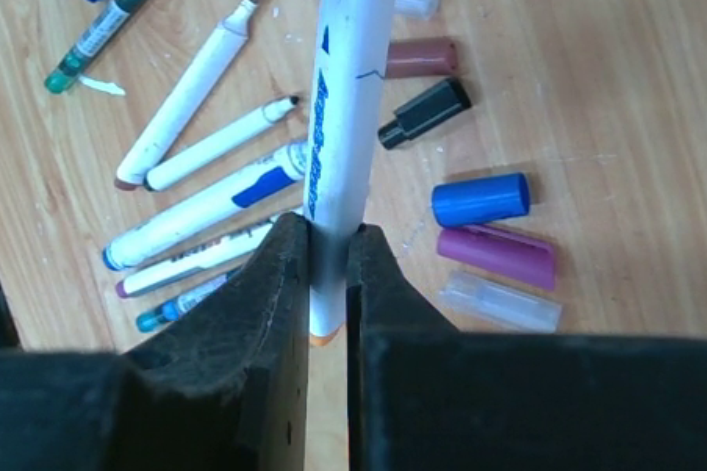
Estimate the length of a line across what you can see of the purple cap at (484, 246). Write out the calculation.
True size ≈ 4.0 cm
Edge pixels: (440, 233), (553, 268)
Size in pixels = √((553 - 440)² + (268 - 233)²) = 118 px
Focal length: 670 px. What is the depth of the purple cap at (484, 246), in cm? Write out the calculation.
Depth = focal length × true size / size in pixels = 670 × 4.0 / 118 = 22.7 cm
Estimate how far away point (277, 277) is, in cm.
10.7
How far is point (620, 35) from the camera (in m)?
0.210
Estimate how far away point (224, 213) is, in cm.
27.3
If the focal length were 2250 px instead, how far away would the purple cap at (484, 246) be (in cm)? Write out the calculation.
Depth = focal length × true size / size in pixels = 2250 × 4.0 / 118 = 76.3 cm
